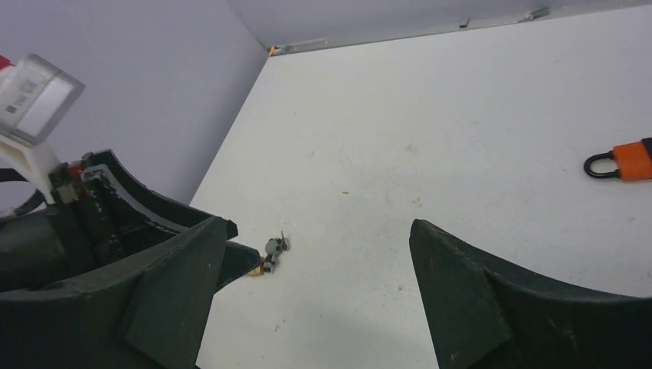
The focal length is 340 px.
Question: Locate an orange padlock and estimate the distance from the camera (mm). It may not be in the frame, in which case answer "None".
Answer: (628, 161), 367 millimetres

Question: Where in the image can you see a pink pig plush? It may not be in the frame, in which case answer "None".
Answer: None

